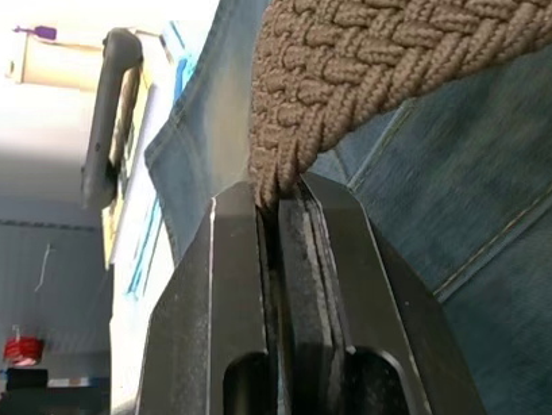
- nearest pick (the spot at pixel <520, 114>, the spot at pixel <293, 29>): the spot at pixel <293, 29>
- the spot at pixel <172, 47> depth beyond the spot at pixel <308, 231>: 0.48 m
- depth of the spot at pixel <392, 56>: 0.07 m
